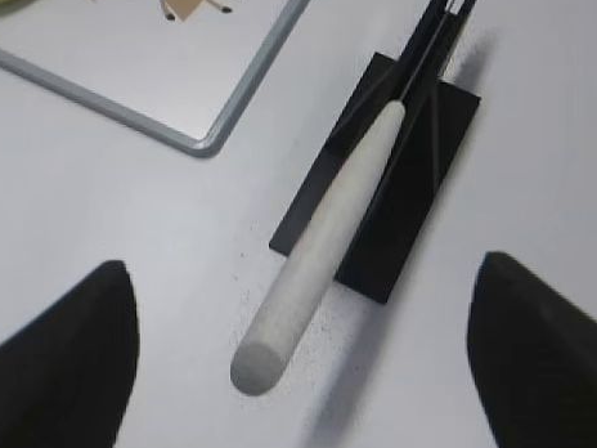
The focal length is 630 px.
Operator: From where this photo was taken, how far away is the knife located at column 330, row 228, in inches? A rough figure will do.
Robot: approx. 9 inches
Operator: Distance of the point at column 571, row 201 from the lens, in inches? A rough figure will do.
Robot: approx. 16 inches
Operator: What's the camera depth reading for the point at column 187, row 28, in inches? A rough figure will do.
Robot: approx. 17 inches
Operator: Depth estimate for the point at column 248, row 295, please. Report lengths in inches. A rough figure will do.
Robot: approx. 15 inches
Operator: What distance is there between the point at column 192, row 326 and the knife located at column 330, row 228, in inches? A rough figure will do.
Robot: approx. 6 inches
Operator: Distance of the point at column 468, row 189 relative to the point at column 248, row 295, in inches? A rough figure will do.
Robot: approx. 6 inches
